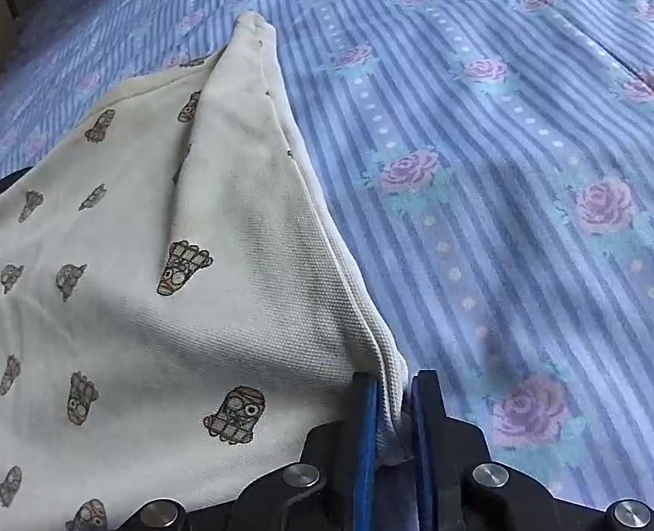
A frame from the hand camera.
(1) Does point (202, 377) appear deeper in the image than point (569, 23)? Reply YES or NO.
Solution: NO
(2) what is distance of point (438, 42) to the camera
Solution: Point (438, 42) has a depth from the camera of 8 inches.
(3) between point (399, 125) and point (637, 156) which is further from camera
Solution: In terms of distance to the camera, between point (399, 125) and point (637, 156) the larger belongs to point (399, 125).
(4) Who's closer to the camera, point (44, 49) or point (209, 153)?
Solution: In this photo, of point (44, 49) and point (209, 153), the one closer to the camera is point (209, 153).
